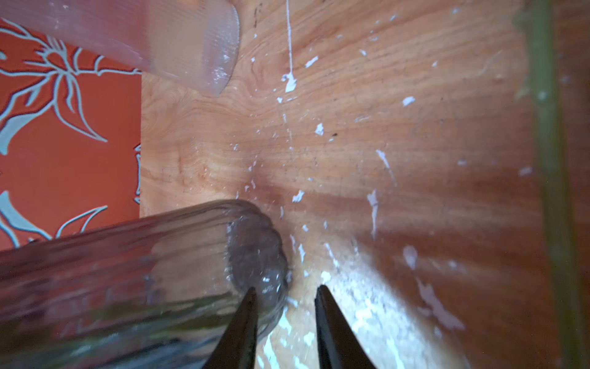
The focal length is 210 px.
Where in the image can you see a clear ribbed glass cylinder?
(160,41)

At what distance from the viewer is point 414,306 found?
0.304 ft

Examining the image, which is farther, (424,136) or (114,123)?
(114,123)

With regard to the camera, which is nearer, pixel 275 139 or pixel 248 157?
pixel 275 139

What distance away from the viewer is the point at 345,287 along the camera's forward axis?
0.117 meters

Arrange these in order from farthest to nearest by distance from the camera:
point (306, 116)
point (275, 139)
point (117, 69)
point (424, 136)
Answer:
point (117, 69), point (275, 139), point (306, 116), point (424, 136)

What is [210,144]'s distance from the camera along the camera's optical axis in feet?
0.802

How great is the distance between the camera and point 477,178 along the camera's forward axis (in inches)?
3.07

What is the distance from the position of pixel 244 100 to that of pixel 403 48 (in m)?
0.137

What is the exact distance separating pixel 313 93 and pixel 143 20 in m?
0.144

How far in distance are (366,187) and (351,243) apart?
30mm

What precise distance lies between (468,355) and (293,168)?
11.8 cm

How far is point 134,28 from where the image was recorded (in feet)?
0.515

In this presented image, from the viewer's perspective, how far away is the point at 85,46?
0.533 ft

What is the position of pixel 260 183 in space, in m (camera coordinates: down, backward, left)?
(0.004, -0.175, 0.023)

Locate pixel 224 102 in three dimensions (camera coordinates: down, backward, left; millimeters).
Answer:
(-76, -221, 67)

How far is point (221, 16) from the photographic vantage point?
0.191m

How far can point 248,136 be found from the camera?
0.617ft
